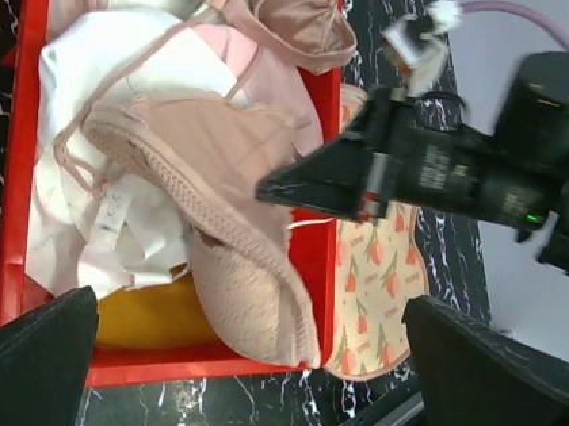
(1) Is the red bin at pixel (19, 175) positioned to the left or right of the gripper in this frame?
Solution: left
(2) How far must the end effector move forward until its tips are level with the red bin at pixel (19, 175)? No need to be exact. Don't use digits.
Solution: fifteen centimetres
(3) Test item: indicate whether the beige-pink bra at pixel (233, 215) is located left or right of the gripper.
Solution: left
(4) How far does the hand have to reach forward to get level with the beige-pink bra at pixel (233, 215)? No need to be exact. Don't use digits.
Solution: fifteen centimetres
